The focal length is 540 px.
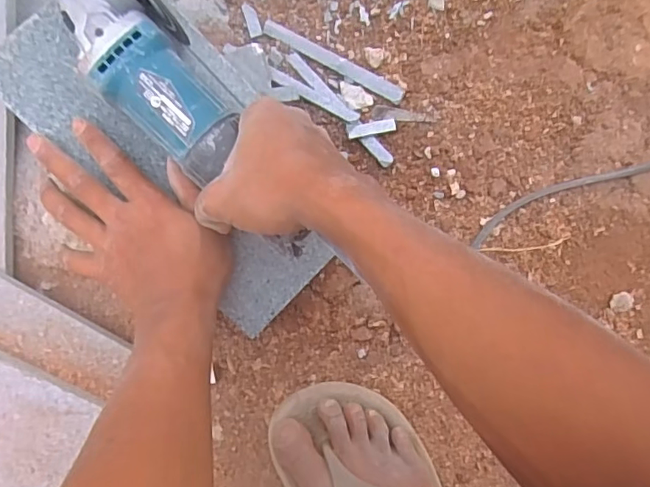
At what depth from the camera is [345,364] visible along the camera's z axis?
0.500m

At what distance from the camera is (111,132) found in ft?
1.435

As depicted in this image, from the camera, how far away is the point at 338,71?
51.6 cm

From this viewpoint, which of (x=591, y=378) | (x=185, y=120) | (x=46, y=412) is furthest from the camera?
(x=46, y=412)

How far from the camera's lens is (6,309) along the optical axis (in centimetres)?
50.1

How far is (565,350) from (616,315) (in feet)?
1.047

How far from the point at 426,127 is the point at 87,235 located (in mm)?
314

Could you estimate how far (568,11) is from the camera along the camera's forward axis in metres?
0.515

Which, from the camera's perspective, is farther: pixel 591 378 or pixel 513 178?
pixel 513 178

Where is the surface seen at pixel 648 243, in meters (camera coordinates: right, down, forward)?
(0.310, 0.000, 0.506)

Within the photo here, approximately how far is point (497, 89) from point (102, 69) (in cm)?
34.8

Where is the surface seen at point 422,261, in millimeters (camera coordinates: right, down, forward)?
(52, 10, 287)

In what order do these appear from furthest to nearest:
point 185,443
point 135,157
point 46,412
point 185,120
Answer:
point 46,412
point 135,157
point 185,120
point 185,443

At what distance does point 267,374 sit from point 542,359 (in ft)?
1.015

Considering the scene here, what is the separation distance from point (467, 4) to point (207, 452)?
45.6cm

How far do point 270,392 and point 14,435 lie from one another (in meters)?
0.240

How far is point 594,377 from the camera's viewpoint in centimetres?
22.9

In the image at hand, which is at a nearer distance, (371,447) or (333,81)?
(371,447)

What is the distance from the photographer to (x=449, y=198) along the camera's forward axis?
51.2 cm

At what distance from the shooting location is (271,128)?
357mm

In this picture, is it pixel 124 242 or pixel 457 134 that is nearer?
pixel 124 242

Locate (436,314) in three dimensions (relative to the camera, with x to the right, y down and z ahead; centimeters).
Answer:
(5.7, 3.7, 27.6)

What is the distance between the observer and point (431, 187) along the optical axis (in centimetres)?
51.2
